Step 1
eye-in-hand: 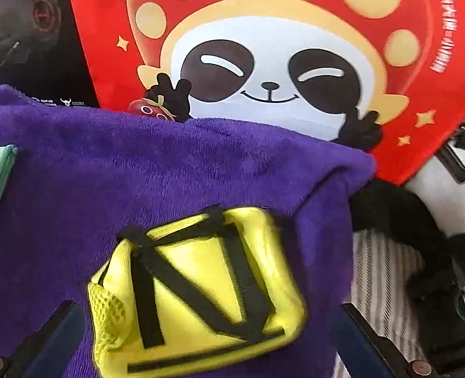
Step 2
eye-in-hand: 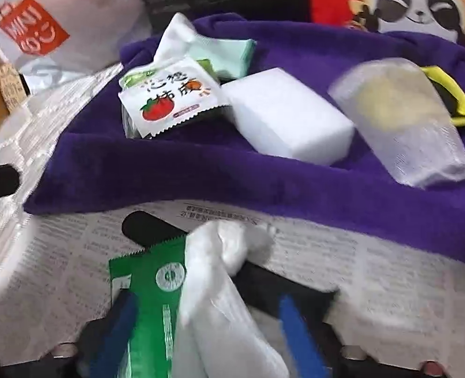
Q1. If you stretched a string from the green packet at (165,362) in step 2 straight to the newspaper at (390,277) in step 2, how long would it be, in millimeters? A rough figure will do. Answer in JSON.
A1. {"value_mm": 124}

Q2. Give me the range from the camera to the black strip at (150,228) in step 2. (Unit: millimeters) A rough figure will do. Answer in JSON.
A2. {"value_mm": 175}

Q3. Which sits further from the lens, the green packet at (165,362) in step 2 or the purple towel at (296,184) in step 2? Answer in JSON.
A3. {"value": "purple towel"}

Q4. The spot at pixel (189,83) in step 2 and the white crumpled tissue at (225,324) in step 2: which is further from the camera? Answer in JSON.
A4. {"value": "spot at pixel (189,83) in step 2"}

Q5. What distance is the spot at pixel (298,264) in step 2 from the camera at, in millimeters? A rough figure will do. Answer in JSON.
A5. {"value_mm": 148}

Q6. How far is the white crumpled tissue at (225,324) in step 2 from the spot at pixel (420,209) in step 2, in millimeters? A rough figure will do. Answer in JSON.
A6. {"value_mm": 110}

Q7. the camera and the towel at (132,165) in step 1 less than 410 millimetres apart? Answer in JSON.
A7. {"value": true}

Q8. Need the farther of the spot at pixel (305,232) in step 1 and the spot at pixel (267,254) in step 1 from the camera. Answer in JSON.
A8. {"value": "spot at pixel (305,232) in step 1"}

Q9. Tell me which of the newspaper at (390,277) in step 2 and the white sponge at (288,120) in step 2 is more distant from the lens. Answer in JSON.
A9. {"value": "white sponge"}

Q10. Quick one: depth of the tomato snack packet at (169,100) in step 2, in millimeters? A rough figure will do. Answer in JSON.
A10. {"value_mm": 188}

